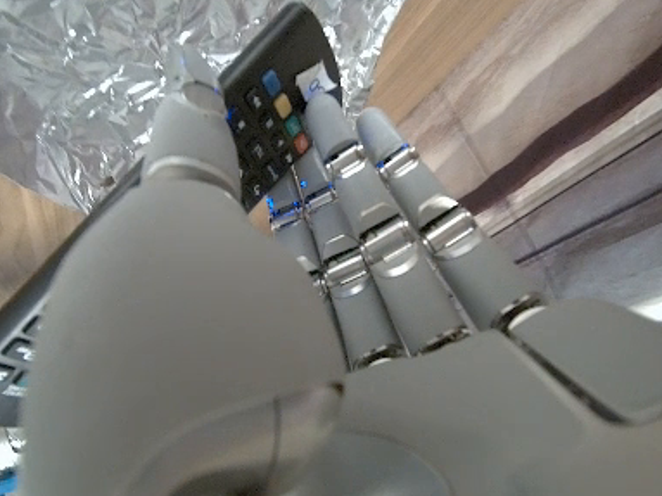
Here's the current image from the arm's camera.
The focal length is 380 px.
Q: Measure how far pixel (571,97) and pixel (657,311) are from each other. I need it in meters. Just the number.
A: 0.240
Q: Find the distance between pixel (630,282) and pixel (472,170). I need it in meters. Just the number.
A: 0.230
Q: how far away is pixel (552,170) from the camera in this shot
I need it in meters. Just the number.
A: 0.493
